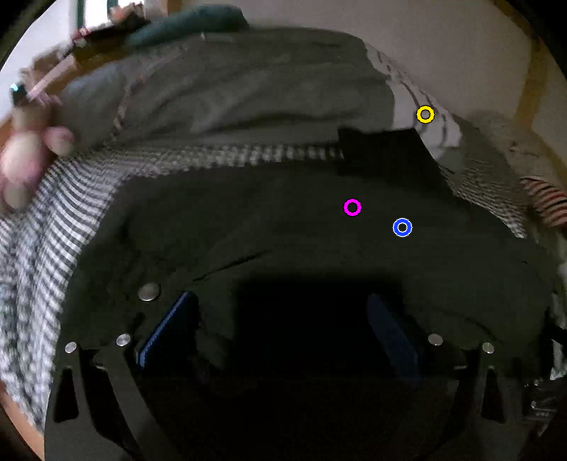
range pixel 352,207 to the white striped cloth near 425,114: 28.9 centimeters
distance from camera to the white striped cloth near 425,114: 27.6 centimeters
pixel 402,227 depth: 16.3 centimeters
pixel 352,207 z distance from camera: 17.2 centimeters
